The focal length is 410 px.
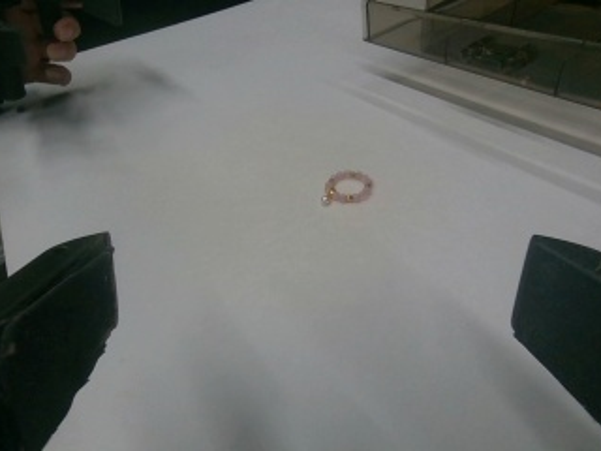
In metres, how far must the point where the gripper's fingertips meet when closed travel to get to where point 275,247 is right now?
0.094

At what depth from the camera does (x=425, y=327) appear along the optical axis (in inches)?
6.45

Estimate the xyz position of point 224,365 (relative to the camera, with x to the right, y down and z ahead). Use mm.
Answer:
(-30, 55, 159)

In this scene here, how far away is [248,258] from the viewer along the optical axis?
20.1 centimetres

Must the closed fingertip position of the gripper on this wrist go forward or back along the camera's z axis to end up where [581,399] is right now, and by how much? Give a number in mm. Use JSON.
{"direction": "back", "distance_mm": 36}

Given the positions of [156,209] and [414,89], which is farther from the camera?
[414,89]

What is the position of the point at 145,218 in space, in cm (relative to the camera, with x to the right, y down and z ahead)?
(-9.1, -0.4, 23.4)

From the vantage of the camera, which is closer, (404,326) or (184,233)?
(404,326)

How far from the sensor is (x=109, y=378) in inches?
6.26

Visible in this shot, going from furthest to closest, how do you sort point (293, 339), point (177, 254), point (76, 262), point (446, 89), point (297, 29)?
point (297, 29) > point (446, 89) > point (177, 254) > point (293, 339) > point (76, 262)

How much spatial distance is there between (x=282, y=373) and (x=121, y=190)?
0.560ft

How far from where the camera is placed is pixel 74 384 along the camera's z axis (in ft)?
0.228

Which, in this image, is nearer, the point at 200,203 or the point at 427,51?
the point at 200,203

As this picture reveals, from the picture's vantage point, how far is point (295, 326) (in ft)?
0.557

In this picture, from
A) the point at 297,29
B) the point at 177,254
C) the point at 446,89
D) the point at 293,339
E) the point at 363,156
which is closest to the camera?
the point at 293,339

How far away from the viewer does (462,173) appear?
235 mm

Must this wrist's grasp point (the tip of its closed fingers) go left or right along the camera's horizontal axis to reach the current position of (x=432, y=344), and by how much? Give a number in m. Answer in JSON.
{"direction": "right", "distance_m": 0.049}

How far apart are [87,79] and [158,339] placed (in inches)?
14.41

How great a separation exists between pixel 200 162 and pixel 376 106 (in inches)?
5.37

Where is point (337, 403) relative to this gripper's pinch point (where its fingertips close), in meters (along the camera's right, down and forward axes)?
(0.012, 0.056, 0.032)

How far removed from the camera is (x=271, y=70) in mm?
382

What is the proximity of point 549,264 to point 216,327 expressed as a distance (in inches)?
5.08

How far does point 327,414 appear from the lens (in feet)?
0.466

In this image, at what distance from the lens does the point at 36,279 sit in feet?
0.214

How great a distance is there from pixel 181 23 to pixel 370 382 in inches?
21.56

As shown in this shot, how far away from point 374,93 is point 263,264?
19.0 centimetres

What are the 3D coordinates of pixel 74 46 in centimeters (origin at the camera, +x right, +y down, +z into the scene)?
(-20.0, -15.9, 34.5)
